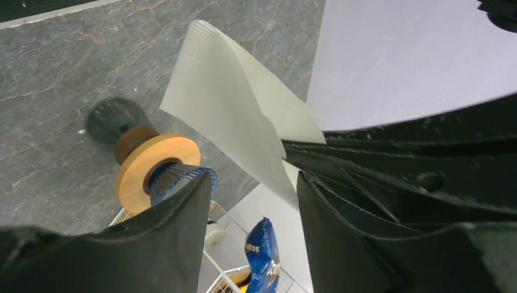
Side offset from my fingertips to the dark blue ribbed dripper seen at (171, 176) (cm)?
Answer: 9.5 centimetres to the left, more or less.
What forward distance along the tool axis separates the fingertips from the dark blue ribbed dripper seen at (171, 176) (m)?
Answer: Around 0.084 metres to go.
